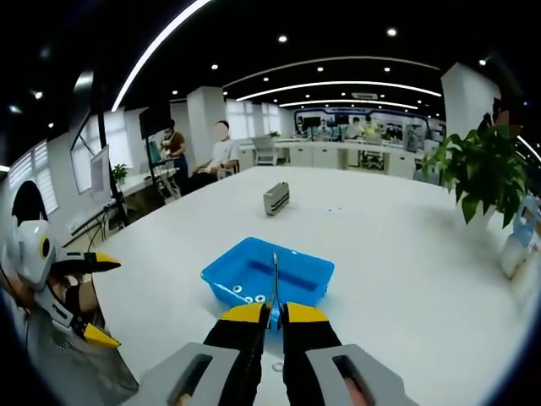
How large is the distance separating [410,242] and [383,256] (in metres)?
0.105

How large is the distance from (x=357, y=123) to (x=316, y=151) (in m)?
2.829

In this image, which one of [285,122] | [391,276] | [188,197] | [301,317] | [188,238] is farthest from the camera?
[285,122]

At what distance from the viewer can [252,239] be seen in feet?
1.059

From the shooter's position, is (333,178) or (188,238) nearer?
(188,238)

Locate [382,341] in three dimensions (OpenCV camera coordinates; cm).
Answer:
(14.6, 16.7, 15.9)

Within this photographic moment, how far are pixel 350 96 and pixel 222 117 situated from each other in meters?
3.935

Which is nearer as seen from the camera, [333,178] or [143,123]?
[333,178]

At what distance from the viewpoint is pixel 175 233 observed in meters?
0.479

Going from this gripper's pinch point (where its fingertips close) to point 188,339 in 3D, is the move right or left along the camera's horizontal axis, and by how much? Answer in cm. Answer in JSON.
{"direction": "left", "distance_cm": 12.6}

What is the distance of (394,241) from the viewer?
34.3 centimetres

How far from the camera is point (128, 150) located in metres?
2.930

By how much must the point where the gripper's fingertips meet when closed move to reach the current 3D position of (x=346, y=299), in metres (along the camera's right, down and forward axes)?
(0.110, 0.068, 0.114)

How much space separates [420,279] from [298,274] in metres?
0.238

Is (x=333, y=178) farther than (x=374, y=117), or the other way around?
(x=374, y=117)

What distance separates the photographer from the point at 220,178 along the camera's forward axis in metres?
2.065

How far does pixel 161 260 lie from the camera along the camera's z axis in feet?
1.190

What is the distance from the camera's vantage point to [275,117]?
229.93 inches

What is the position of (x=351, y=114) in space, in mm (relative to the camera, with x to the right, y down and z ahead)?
(2500, -3216, 4650)

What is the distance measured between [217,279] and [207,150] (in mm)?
3848

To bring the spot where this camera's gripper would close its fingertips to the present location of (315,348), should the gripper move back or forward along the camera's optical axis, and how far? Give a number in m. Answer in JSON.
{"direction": "back", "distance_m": 0.071}

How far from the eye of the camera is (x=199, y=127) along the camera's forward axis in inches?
131.52

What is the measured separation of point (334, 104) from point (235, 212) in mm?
5887

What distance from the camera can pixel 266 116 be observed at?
5650 mm

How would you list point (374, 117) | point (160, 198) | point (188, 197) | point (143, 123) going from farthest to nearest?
point (374, 117) → point (160, 198) → point (143, 123) → point (188, 197)

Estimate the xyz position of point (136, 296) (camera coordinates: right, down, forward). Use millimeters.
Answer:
(-273, 162, 254)

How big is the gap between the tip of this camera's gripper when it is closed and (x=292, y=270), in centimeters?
16.9
